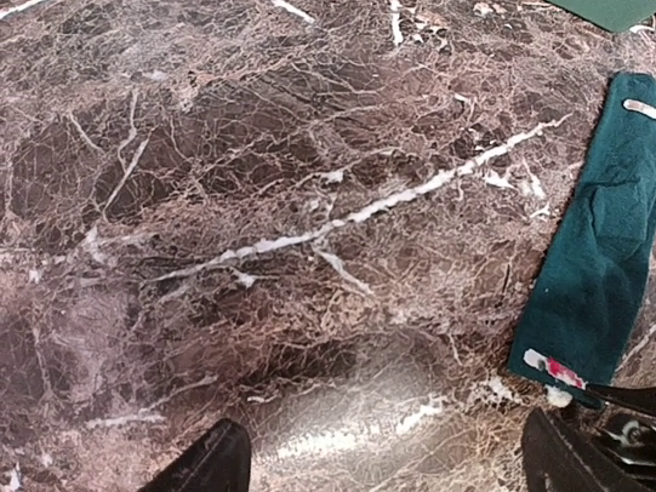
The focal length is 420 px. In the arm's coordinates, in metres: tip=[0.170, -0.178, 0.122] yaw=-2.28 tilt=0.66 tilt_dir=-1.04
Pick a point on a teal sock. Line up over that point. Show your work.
Teal sock: pixel (577, 320)
Where the gripper would land: (327, 368)
Error right in the image ≈ 0.149 m
Error up in the image ≈ 0.017 m
Image right, in the arm's axes = (cos(yaw), sin(yaw)) = (cos(-2.28), sin(-2.28)) = (-0.651, -0.759)
Image up, in the arm's axes = (-sin(yaw), cos(yaw)) = (0.759, -0.651)
Move = error right × image right + error up × image up = 0.149 × (-0.651, -0.759) + 0.017 × (0.759, -0.651) = (-0.084, -0.124) m
Goal = tip + move = (0.170, -0.178) + (-0.084, -0.124) = (0.086, -0.302) m
Distance to move = √((-0.084)² + (-0.124)²) = 0.150 m
Already lined up (within 0.02 m)? 0.150 ≥ 0.02, so no
